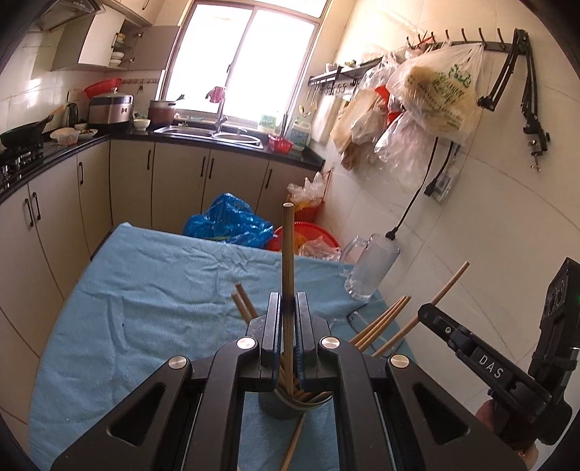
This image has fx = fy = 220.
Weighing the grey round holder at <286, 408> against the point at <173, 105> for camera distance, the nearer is the grey round holder at <286, 408>.
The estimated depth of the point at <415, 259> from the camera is 24 in.
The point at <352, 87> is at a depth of 41 in.
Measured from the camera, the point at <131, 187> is 47 in away.
